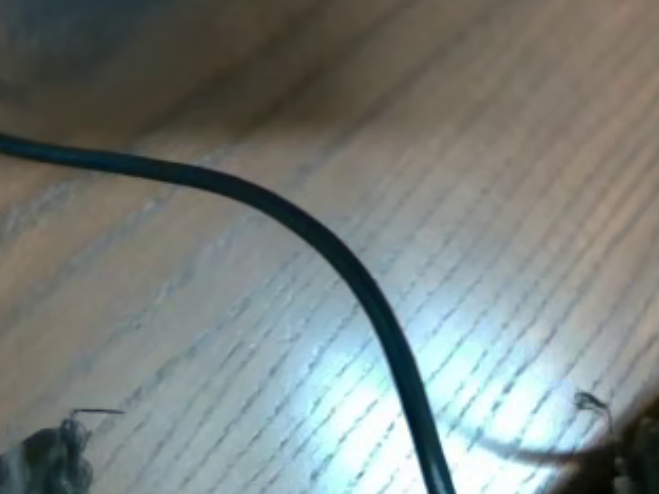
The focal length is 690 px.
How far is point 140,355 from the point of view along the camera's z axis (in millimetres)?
176

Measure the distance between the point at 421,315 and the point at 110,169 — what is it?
87mm

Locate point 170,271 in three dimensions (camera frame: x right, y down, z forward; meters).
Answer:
(-0.040, 0.006, 0.172)

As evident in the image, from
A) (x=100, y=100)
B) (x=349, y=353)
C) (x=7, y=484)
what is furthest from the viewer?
(x=349, y=353)

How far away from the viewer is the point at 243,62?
0.538ft

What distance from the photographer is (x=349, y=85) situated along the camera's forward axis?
168 mm

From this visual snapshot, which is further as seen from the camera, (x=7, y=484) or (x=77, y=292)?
(x=77, y=292)

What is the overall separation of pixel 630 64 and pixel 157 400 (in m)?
0.150

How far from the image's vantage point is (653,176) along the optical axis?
18.1 centimetres

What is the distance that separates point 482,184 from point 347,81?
4.4 cm

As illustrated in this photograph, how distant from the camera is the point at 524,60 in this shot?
0.171 m

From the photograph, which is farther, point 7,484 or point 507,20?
point 507,20

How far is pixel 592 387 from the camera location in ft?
0.631

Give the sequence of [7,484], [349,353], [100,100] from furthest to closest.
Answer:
[349,353]
[100,100]
[7,484]

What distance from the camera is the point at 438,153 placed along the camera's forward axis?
174 mm

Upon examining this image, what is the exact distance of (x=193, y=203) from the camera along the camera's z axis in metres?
0.170

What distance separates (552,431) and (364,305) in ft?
0.224

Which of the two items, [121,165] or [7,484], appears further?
[121,165]

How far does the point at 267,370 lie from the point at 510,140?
8.7 centimetres

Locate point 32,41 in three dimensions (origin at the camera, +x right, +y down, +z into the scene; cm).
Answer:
(-6.8, -4.7, 15.8)

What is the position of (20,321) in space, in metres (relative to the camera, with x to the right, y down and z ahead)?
(-0.077, 0.019, 0.171)

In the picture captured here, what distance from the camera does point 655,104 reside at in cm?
17.8
